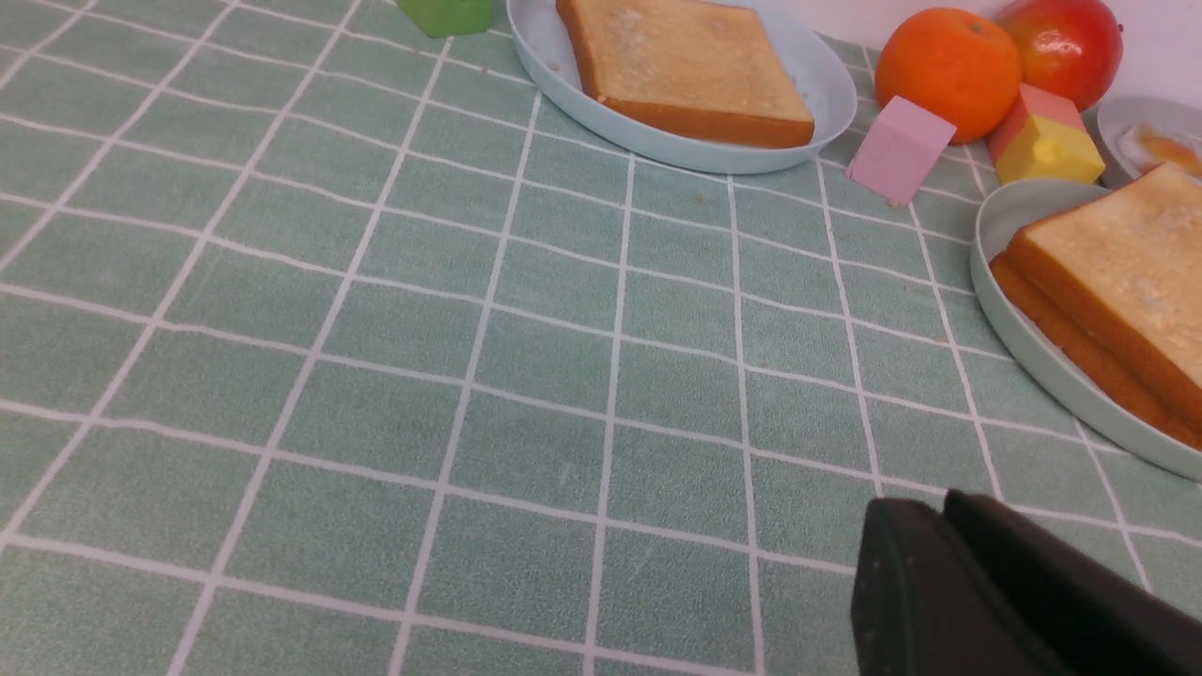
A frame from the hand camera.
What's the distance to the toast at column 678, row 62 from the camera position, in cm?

40.7 centimeters

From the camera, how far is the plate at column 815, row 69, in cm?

47.5 centimeters

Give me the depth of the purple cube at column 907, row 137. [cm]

40.5 centimeters

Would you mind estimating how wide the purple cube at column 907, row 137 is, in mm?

35 millimeters

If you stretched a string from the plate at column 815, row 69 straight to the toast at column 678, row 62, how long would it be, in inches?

4.3 inches

